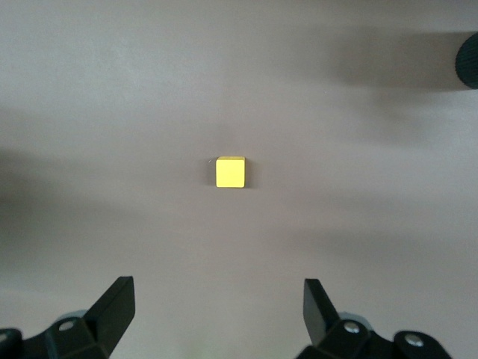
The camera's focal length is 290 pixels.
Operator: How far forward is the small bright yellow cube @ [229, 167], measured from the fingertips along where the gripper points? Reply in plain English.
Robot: It's 13.9 inches.
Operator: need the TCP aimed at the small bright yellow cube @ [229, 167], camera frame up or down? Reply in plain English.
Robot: In the picture, up.
